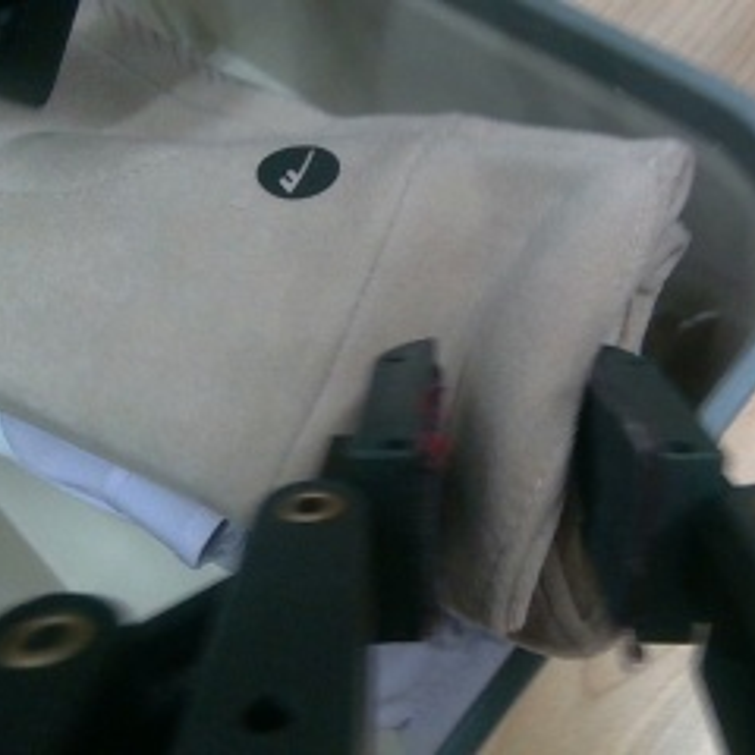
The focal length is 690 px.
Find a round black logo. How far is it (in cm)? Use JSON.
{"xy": [297, 171], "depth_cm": 12.2}
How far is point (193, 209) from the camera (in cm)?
11.8
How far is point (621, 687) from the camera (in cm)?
17.3
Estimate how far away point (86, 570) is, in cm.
20.6
